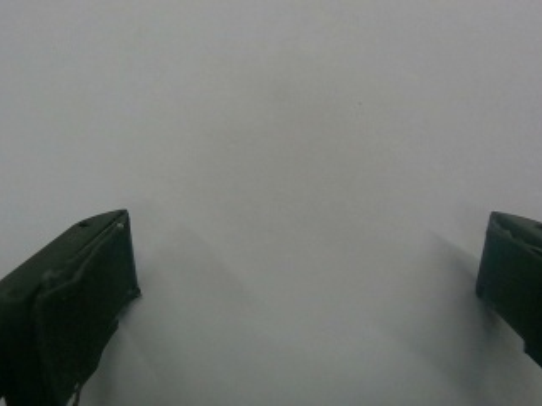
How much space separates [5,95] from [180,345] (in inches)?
4.31

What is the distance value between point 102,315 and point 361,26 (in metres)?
0.139

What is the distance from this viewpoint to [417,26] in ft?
0.485

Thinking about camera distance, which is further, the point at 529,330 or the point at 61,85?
the point at 61,85

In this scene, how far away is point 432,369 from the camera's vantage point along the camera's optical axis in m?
0.098

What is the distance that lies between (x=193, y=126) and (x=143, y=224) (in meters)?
0.037

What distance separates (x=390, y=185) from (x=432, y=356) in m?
0.050

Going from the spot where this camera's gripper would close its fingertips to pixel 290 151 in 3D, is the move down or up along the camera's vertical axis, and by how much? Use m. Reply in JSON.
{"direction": "up", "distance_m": 0.023}

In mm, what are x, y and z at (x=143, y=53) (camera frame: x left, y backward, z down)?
(49, -141, -57)

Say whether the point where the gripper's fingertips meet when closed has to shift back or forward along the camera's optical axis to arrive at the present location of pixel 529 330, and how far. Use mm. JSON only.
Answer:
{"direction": "back", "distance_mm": 43}

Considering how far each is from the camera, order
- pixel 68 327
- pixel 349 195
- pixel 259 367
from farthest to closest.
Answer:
pixel 349 195 → pixel 259 367 → pixel 68 327

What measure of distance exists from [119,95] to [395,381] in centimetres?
12.7

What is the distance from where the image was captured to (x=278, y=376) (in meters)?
0.096

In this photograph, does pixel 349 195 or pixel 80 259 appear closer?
pixel 80 259

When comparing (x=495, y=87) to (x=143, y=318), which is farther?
(x=495, y=87)

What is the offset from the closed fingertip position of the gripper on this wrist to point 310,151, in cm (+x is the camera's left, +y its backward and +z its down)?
(-0.3, -0.8, -2.3)

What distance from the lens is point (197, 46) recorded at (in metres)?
0.142

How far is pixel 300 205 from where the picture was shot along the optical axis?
11.2 centimetres

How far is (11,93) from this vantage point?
13.2cm

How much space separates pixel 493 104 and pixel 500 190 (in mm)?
36

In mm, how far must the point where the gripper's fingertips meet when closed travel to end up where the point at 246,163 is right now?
27

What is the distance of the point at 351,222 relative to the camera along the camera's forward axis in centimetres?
11.5

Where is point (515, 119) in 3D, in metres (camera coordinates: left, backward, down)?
(-0.085, -0.126, -0.029)

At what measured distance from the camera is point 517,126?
125 millimetres

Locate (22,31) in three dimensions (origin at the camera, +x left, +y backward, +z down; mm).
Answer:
(99, -147, -69)

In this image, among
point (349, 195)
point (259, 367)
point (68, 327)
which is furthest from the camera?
point (349, 195)

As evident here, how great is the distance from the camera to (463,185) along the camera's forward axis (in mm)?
114
